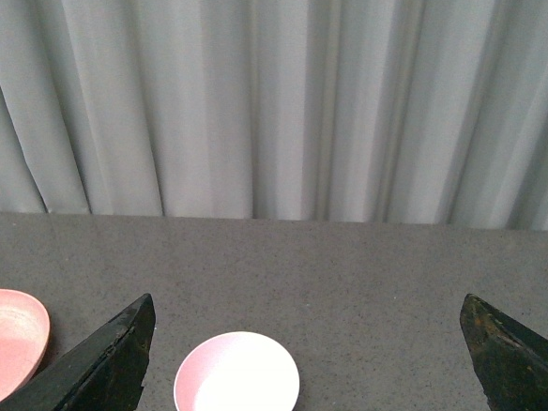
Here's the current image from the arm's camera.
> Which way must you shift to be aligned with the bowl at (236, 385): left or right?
left
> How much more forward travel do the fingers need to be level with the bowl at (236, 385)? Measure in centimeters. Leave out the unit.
18.8
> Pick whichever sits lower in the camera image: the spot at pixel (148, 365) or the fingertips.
the spot at pixel (148, 365)
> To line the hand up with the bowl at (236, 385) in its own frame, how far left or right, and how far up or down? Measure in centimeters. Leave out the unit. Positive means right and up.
(-4.5, -29.4)
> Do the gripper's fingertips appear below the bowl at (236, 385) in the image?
no
